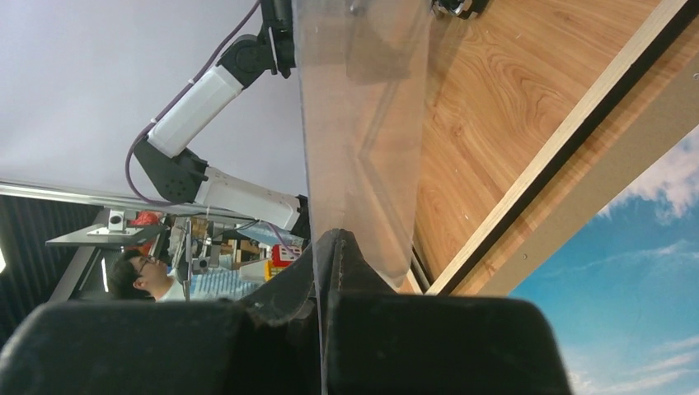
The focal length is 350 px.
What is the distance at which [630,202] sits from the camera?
26.1 centimetres

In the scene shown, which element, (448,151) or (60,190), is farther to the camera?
(60,190)

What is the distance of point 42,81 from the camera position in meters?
0.78

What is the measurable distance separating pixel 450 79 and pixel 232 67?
1.088 feet

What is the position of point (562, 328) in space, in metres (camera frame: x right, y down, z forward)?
(0.184, 0.113, 0.297)

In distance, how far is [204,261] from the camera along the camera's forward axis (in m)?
1.14

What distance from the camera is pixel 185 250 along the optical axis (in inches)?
40.08

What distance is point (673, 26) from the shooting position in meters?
0.24

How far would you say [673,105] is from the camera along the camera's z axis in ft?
0.80

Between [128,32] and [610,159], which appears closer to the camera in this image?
[610,159]

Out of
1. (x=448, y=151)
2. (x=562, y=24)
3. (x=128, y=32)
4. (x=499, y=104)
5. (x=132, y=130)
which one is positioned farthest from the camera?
(x=132, y=130)

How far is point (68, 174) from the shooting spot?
930 mm

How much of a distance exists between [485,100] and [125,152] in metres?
0.89

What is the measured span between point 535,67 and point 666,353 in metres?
0.28

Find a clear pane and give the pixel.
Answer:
(363, 123)

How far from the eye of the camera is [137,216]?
1.04 metres

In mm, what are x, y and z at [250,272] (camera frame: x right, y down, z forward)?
(-330, 270, 1231)

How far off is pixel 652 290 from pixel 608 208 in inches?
2.59
